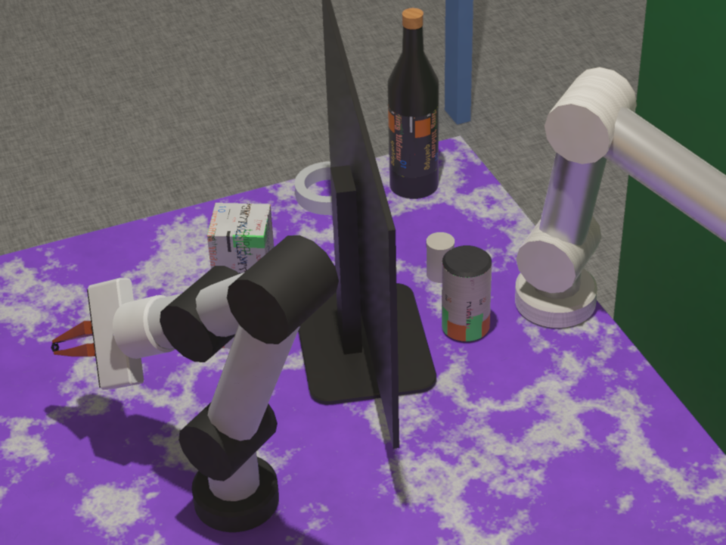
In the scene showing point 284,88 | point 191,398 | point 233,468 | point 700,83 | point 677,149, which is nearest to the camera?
point 233,468

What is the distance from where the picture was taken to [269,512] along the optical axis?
1.79 metres

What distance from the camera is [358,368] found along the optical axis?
1981mm

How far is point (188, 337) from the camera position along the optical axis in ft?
5.58

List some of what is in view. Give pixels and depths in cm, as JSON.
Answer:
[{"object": "bottle", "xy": [413, 116], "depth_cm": 218.7}, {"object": "cylinder", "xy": [435, 253], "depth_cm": 209.6}]

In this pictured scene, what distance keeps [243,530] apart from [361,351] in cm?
33.5

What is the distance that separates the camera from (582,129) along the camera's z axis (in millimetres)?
1831

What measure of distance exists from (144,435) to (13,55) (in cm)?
235.3

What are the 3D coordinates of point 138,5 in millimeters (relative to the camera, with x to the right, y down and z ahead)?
(-636, -754, 4215)

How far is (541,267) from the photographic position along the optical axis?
78.66 inches

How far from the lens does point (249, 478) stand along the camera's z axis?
1762mm

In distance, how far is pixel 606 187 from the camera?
137.39 inches

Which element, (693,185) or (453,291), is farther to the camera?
(453,291)

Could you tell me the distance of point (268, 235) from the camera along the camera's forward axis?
6.395ft

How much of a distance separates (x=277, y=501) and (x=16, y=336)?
1.624 feet

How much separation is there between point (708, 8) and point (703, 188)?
21.29 inches

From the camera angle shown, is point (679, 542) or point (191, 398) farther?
point (191, 398)

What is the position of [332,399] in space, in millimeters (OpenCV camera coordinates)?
(-40, 165, 1938)
